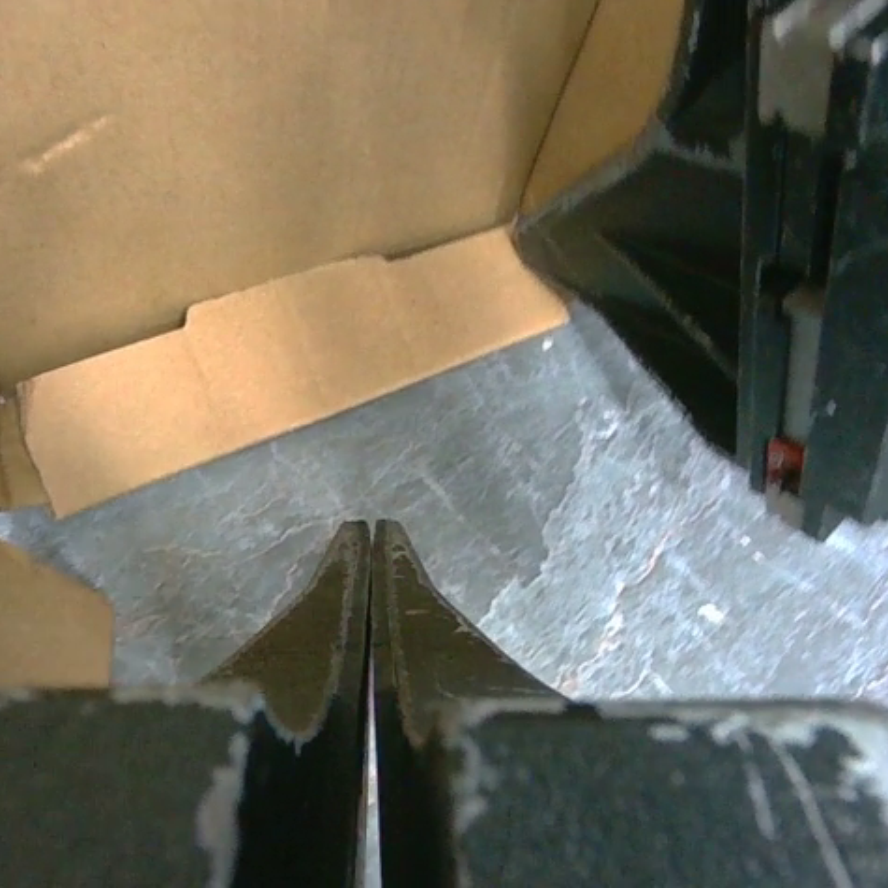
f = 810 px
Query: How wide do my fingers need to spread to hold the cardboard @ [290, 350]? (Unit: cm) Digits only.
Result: 3.3
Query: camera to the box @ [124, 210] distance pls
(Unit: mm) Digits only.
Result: 145
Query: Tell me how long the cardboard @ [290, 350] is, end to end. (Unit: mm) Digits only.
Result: 121
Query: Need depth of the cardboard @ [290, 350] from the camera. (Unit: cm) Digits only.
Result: 18.2
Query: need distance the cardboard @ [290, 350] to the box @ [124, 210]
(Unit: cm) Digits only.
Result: 5.0
